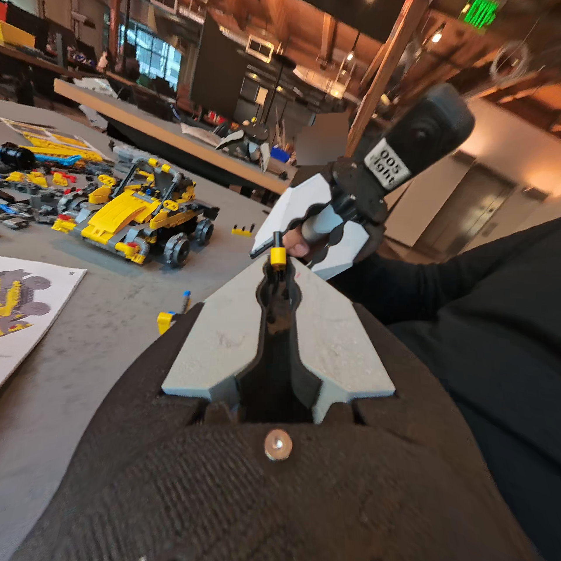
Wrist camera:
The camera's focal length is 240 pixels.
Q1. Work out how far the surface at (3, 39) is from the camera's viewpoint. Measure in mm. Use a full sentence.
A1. The distance between the lens and the surface at (3, 39) is 1488 mm.

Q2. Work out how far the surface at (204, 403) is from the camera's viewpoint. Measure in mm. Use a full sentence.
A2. The distance between the lens and the surface at (204, 403) is 62 mm.

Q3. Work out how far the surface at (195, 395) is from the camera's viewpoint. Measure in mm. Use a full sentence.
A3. The distance between the lens and the surface at (195, 395) is 63 mm.

